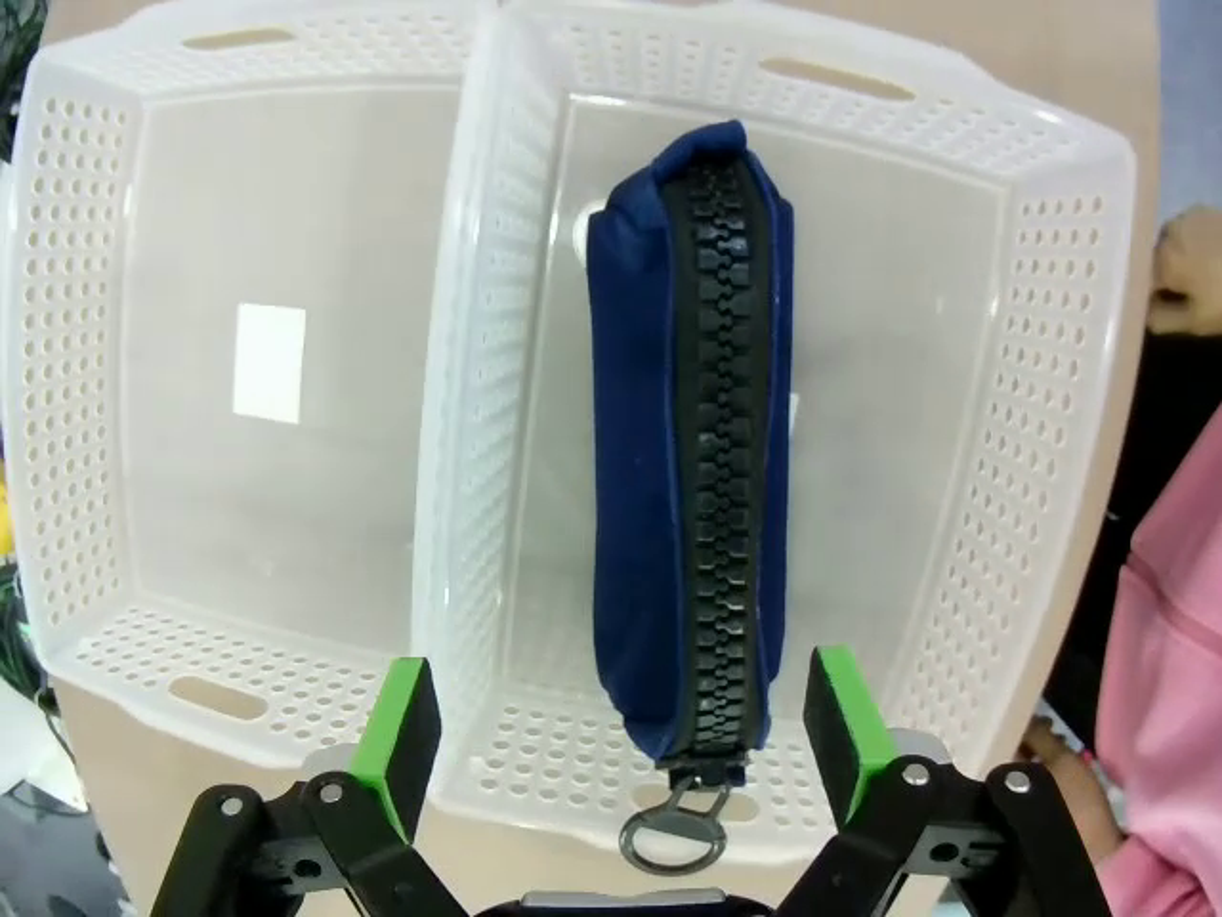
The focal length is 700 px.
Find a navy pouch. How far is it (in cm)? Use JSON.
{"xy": [690, 247], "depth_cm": 17.5}
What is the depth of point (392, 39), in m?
0.206
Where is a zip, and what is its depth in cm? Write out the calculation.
Position in the image: (718, 218)
Endpoints: (677, 472), (763, 472)
Apparent size = 763 - 677 = 86 px
Real size ~ 2.3 cm
Distance = focal length * real size / apparent size = 700 * 2.3 / 86 = 18.7 cm
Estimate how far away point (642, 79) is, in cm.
22.5
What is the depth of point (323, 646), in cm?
31.1
